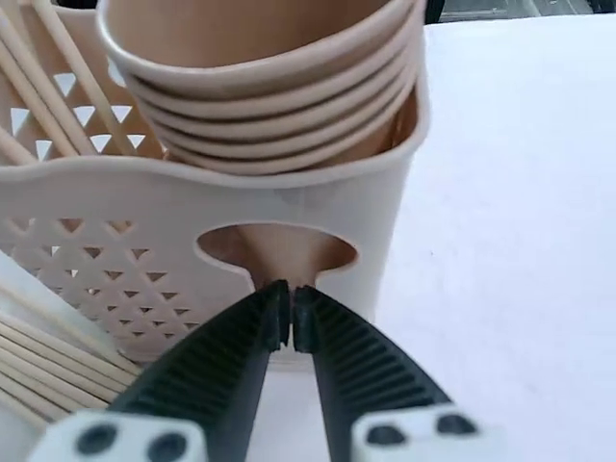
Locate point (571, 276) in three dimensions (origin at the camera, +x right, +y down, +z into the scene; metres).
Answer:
(0.152, 0.030, 0.248)

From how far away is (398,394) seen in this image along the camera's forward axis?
0.086 metres

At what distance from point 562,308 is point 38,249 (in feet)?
0.815

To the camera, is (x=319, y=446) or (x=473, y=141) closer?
(x=319, y=446)

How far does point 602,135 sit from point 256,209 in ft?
0.977

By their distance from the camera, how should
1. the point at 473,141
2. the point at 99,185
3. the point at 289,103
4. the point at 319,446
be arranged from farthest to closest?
the point at 473,141 > the point at 319,446 > the point at 99,185 > the point at 289,103

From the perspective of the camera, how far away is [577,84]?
33.8cm

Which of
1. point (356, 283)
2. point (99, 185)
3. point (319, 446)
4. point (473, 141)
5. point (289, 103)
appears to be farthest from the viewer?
point (473, 141)

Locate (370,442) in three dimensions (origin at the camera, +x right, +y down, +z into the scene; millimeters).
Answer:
(11, 36, 73)

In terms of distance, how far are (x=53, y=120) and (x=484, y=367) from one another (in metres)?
0.222

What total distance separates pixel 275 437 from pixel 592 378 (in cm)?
15.9

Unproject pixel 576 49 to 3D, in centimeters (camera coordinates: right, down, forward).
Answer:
(22.6, -14.4, 36.2)

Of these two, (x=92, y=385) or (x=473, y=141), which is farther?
(x=473, y=141)

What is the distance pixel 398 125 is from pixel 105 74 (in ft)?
0.385

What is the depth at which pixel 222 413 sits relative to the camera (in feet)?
0.272

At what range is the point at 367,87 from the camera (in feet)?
0.293

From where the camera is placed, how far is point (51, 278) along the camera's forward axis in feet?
0.528

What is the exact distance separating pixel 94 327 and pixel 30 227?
138 millimetres

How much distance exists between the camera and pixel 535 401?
21.2 centimetres

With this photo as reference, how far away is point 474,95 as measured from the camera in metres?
0.338

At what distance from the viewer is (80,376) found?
237 millimetres

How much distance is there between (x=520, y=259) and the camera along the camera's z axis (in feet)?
0.841

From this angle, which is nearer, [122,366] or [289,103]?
[289,103]
